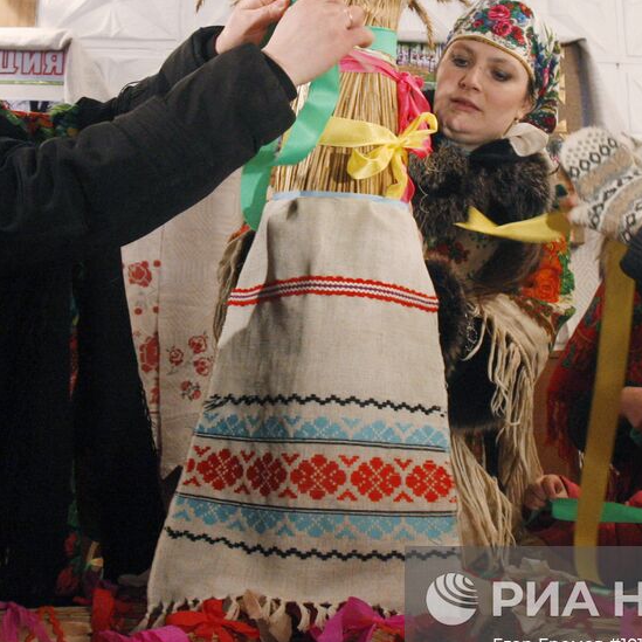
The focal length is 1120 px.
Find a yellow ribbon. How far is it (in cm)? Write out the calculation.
Pixel: (605, 404)
Edge pixels: (581, 577), (621, 243)
Apparent size = √((621 - 581)² + (577 - 243)²) = 336 px
True size ≈ 37.6 cm
Distance = focal length × true size / apparent size = 1120 × 37.6 / 336 = 125.3 cm
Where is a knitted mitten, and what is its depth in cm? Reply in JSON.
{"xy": [612, 184], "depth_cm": 114.5}
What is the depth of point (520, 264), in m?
1.720
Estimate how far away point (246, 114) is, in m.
1.154
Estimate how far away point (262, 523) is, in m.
1.133
